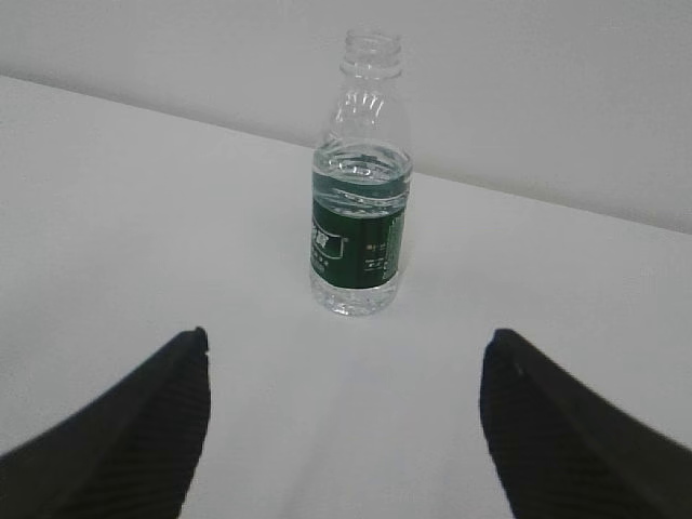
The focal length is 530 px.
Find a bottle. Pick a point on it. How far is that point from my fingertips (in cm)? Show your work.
Where the fingertips would meet: at (343, 351), depth ≈ 12.1 cm
Bottle: at (359, 178), depth ≈ 29.9 cm
Forward = object depth - fingertip depth = 29.9 - 12.1 = 17.8 cm
Right of the fingertips ≈ 0.8 cm
Down from the fingertips ≈ -6.0 cm
Straight-line distance = √(forward² + right² + down²) = √(17.8² + 0.8² + (-6.0)²) = 18.8 cm
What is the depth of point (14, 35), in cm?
65.1
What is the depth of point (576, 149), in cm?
48.3
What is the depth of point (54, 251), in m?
0.391
